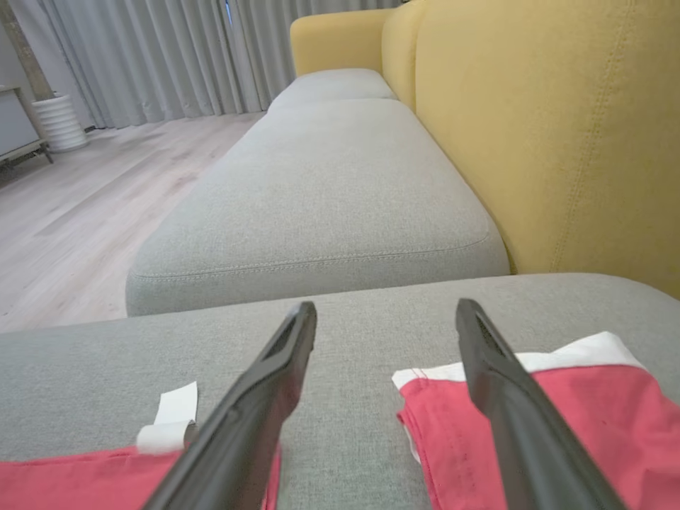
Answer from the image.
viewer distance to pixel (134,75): 3.31m.
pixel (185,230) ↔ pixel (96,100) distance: 3.70m.
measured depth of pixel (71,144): 2.84m.
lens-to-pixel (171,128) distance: 3.13m.
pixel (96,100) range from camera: 3.41m.
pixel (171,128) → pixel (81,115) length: 0.92m.
